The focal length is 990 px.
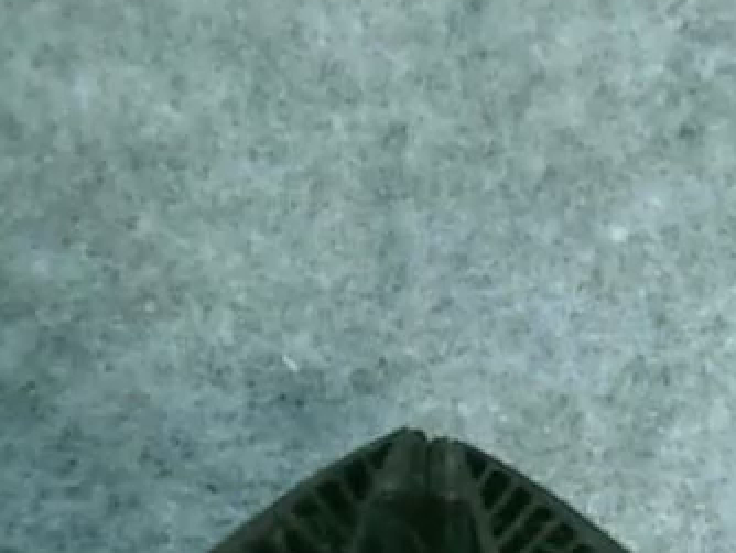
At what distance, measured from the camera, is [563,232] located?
5.48 inches

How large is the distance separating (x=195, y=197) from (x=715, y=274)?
0.243 feet

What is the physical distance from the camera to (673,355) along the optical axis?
13.7 centimetres

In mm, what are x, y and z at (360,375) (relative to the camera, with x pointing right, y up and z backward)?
(-1, -14, -139)

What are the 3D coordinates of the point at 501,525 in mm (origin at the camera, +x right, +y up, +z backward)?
(15, -27, -108)

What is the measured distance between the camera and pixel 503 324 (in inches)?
5.44

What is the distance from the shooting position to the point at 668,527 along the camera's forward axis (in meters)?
0.135

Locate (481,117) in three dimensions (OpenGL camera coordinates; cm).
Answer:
(1.6, 2.3, -14.1)

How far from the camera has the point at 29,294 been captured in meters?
0.141

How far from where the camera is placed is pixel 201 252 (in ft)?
0.461

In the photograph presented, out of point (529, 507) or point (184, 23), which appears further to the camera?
point (184, 23)

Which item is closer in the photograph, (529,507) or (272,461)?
(529,507)

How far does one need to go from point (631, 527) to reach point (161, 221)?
0.078 m

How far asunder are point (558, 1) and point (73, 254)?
76mm

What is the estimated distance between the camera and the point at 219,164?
0.141 metres

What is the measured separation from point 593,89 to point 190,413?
72 millimetres

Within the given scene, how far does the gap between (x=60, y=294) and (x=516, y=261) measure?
6.2 cm

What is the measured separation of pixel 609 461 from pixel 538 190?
0.040 metres

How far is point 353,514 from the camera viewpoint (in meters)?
0.109

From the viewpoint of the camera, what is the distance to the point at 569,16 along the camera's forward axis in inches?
5.59
